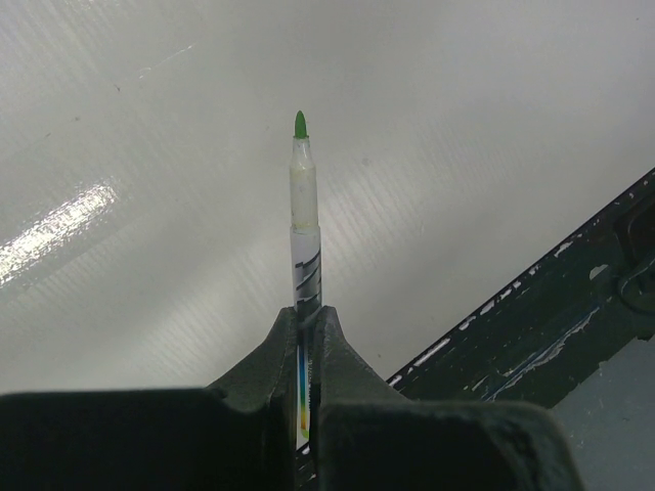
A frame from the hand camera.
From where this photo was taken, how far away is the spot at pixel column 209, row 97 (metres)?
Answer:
0.182
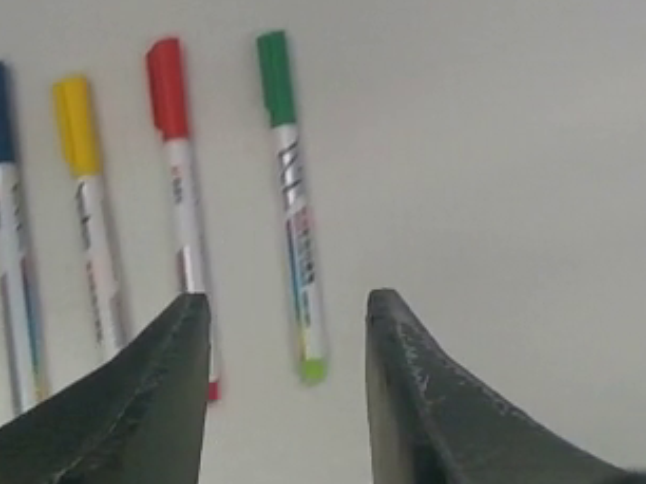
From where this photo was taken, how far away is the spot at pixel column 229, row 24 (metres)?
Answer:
0.338
